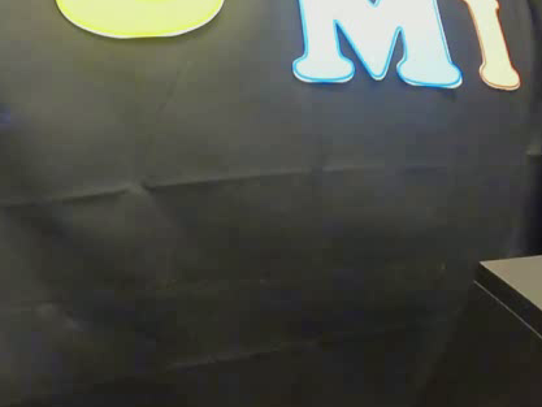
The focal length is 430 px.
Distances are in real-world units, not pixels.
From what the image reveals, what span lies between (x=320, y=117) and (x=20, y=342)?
0.684 m

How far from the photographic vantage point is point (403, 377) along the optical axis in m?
0.959

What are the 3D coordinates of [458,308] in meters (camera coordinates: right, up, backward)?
(0.483, -0.271, -0.962)

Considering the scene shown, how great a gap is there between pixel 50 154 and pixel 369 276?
0.649 meters

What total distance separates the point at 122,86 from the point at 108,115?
5.8 cm

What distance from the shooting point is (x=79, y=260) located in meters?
0.623

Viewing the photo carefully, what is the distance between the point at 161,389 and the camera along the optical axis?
0.726m

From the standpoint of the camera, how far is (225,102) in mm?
691

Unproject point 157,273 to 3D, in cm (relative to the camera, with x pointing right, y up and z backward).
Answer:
(-18.9, -13.6, -69.1)

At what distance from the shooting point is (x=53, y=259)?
600mm

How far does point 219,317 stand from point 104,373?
0.243m

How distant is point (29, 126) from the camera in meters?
0.548

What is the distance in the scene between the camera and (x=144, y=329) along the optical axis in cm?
69.4

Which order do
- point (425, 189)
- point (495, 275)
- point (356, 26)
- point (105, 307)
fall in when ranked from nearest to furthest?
point (495, 275), point (105, 307), point (356, 26), point (425, 189)

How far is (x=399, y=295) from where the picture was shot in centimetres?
88.4

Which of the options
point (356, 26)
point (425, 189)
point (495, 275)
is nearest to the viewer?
point (495, 275)

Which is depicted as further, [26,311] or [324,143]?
[324,143]

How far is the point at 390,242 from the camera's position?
2.771 ft

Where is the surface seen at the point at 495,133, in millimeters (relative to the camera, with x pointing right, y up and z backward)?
(540, 199, -887)

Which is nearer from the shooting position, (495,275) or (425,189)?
(495,275)

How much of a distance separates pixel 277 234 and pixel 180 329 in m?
0.264

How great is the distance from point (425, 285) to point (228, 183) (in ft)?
1.709

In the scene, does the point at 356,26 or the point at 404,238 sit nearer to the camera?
the point at 356,26
